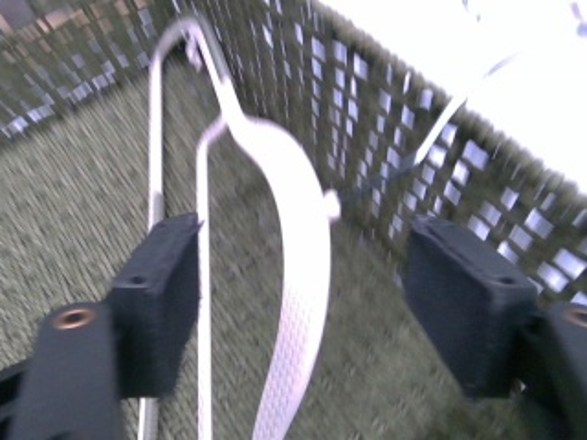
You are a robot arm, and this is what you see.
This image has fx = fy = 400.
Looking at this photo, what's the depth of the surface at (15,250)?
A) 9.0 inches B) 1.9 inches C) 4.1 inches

A) 9.0 inches

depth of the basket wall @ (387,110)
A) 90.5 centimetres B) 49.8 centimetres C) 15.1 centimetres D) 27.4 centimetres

C) 15.1 centimetres

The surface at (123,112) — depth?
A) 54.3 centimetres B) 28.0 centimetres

B) 28.0 centimetres

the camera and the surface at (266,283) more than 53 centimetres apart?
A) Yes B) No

B) No

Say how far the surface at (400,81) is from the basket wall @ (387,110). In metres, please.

0.016 metres

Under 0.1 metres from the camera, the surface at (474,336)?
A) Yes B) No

A) Yes

